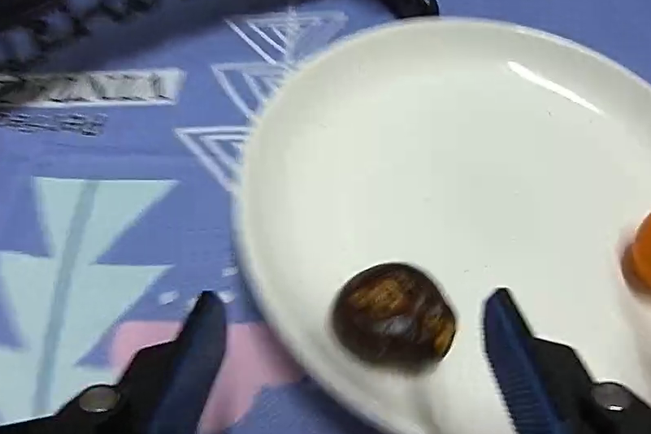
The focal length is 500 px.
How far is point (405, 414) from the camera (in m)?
0.15
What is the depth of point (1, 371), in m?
0.17
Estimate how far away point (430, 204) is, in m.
0.24
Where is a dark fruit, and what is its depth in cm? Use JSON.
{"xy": [394, 318], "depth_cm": 17.3}
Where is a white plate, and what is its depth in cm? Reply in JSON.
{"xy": [488, 157], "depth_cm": 26.4}
